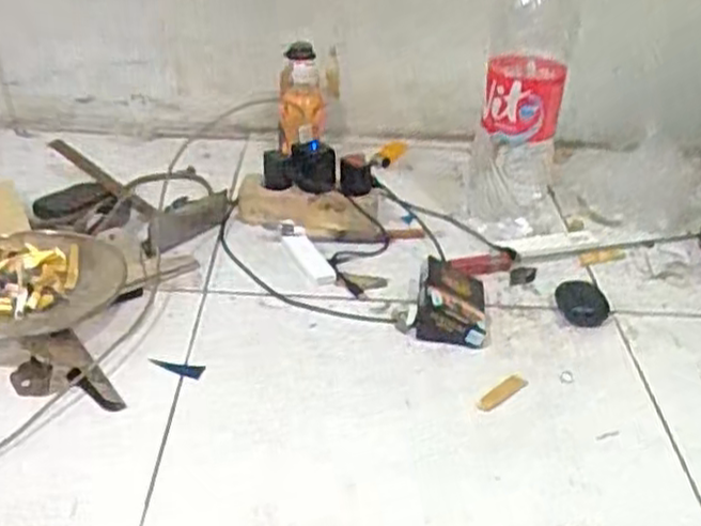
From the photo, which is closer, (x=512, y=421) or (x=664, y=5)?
(x=512, y=421)

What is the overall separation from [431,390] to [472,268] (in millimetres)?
190

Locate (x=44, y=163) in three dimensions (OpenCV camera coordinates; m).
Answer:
(-0.395, -0.129, 1.016)

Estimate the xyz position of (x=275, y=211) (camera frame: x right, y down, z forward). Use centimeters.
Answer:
(-8.5, -5.8, 89.9)

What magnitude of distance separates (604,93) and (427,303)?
22.03 inches

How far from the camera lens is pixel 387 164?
106.8 centimetres

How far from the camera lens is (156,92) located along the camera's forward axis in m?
1.060

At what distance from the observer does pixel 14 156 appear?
104.7cm

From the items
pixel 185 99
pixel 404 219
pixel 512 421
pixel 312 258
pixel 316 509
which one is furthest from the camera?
pixel 185 99

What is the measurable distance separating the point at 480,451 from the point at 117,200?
0.496m

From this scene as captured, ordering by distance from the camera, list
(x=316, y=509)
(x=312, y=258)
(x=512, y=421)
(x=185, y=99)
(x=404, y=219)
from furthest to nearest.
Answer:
(x=185, y=99)
(x=404, y=219)
(x=312, y=258)
(x=512, y=421)
(x=316, y=509)

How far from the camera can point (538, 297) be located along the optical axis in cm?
81.3

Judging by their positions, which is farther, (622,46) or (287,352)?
(622,46)

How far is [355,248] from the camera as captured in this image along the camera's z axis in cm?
88.4

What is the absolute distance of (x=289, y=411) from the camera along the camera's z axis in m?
0.650

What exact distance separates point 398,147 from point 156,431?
1.917 feet

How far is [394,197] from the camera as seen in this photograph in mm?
976

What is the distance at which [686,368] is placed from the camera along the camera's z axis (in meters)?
0.726

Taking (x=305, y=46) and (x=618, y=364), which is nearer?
(x=618, y=364)

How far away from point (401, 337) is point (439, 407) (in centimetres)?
10.3

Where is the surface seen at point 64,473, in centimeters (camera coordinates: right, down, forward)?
(-21.4, 15.8, 59.2)

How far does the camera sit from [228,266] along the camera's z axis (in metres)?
0.843

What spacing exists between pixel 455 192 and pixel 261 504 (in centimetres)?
52.7
